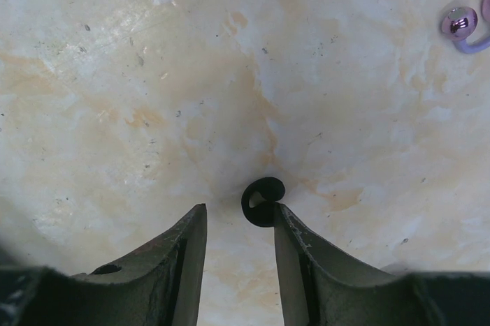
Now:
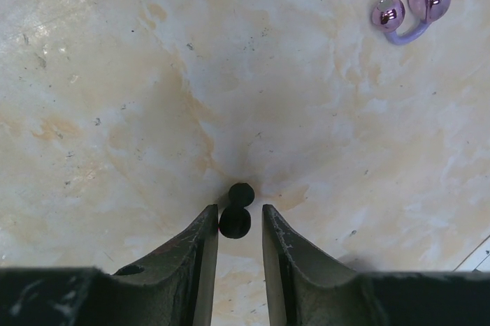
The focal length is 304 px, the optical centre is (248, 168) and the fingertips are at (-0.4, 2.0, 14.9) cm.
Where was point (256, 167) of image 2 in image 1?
[314, 165]
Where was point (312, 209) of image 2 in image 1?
[365, 212]
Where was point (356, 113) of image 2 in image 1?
[418, 120]
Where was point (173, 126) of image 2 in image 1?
[242, 121]
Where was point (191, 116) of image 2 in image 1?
[260, 113]
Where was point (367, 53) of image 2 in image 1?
[433, 61]
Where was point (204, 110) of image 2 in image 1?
[271, 109]
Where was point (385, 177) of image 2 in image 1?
[443, 187]
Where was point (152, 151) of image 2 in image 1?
[221, 143]
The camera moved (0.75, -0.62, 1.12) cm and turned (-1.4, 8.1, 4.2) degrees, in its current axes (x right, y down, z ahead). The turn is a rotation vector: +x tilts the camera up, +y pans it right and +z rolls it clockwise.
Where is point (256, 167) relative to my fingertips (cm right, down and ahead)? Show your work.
Same point in image 1: (314, 165)
Lens distortion: small
Corrected for the turn = (314, 165) rotated by (1.4, -8.1, -4.2) degrees = (269, 155)
Disparity in x = 269 - 256 = 13 px
Pixels from centre = 269 - 248 = 21 px
Depth = (focal length * move right - pixels from centre * move ahead) / disparity = (304 * 0.75 - 21 * 1.12) / 13 = (228 - 23.52) / 13 = 204.48 / 13 = 15.7 cm
Right of the camera = (x - centre x) * depth / focal length = (256 - 248) * 15.7 / 304 = 0.4 cm
Down from the camera = (y - centre y) * depth / focal length = (167 - 168) * 15.7 / 304 = -0.1 cm
Offset = (right, down, depth) - fingertips = (0.4, -0.1, 15.7) - (-0.4, 2.0, 14.9) = (0.8, -2.1, 0.8) cm
If I closed now, would that point be between the fingertips? no
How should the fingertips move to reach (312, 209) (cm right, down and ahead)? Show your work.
Same point in image 1: (365, 212)
Lens distortion: small
Corrected for the turn = (365, 212) rotated by (1.4, -8.1, -4.2) degrees = (320, 196)
Disparity in y = 196 - 209 = -13 px
Pixels from centre = 196 - 168 = 28 px
Depth = (focal length * move down - pixels from centre * move ahead) / disparity = (304 * (-0.62) - 28 * 1.12) / (-13) = (-188.48 - 31.36) / (-13) = -219.84 / (-13) = 16.9 cm
Right of the camera = (x - centre x) * depth / focal length = (312 - 248) * 16.9 / 304 = 3.6 cm
Down from the camera = (y - centre y) * depth / focal length = (209 - 168) * 16.9 / 304 = 2.3 cm
Offset = (right, down, depth) - fingertips = (3.6, 2.3, 16.9) - (-0.4, 2.0, 14.9) = (4.0, 0.3, 2.0) cm
If I closed now, would that point be between the fingertips? maybe
